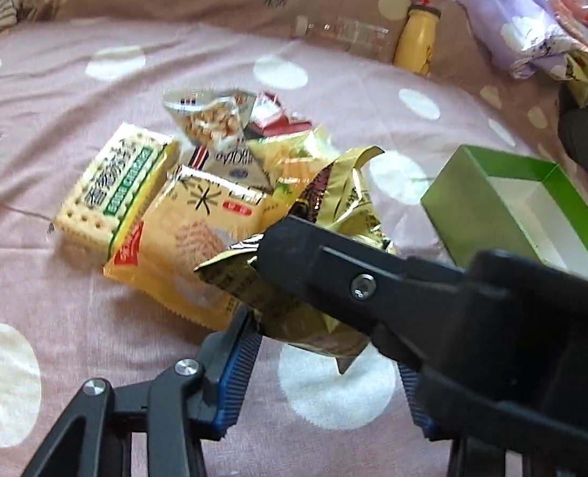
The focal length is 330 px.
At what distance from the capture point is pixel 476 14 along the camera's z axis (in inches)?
17.87

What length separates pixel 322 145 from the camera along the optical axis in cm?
22.6

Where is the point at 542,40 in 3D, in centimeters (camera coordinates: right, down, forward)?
(49.5, -40.3, 42.7)

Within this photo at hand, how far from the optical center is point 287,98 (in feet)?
1.050

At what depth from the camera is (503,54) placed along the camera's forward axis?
0.469 meters

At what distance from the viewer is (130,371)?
143 mm

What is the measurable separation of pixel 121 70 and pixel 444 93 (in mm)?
485

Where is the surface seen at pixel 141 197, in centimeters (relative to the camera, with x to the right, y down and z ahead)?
(-9.6, -2.4, 18.8)

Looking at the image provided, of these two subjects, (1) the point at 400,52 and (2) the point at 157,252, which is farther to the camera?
(1) the point at 400,52

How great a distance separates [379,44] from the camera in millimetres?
476

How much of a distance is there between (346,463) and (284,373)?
6.0 centimetres

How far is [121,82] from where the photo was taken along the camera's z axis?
10.08 inches

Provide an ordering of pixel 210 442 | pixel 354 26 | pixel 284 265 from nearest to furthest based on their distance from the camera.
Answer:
pixel 284 265 → pixel 210 442 → pixel 354 26

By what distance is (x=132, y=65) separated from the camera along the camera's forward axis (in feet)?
0.921

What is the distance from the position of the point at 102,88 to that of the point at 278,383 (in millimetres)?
286

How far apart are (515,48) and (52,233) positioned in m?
0.739

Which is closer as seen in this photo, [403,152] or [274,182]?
[274,182]

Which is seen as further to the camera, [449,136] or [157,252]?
[449,136]

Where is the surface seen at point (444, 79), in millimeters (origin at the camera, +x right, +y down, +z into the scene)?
(287, -311, 532)

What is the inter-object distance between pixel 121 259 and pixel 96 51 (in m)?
0.288

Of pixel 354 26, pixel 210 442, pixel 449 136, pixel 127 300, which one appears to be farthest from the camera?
pixel 354 26

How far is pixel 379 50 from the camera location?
48.1cm

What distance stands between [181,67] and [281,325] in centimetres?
30.9
